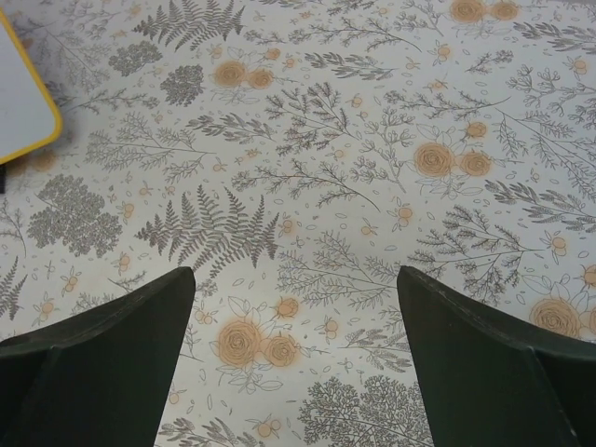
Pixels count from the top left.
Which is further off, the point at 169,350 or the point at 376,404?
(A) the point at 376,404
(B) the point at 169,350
A
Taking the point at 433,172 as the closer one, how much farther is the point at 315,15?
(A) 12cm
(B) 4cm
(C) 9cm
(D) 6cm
C
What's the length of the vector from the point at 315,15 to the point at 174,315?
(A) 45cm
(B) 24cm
A
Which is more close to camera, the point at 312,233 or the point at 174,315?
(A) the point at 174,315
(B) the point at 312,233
A
